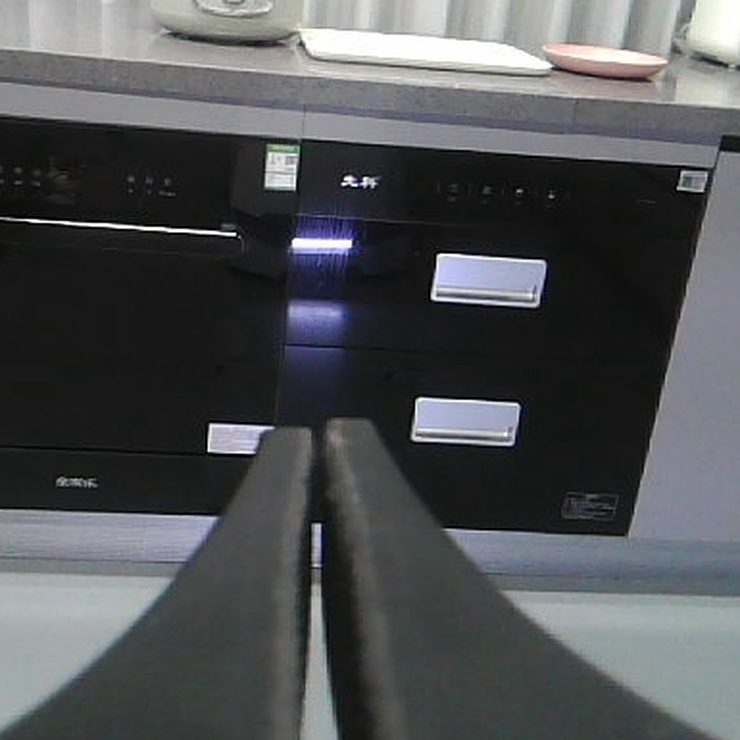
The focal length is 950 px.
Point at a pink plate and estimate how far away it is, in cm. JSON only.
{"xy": [587, 58], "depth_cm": 148.6}
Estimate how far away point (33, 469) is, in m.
1.44
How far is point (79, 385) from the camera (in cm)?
139.0
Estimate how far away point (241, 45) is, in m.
1.45
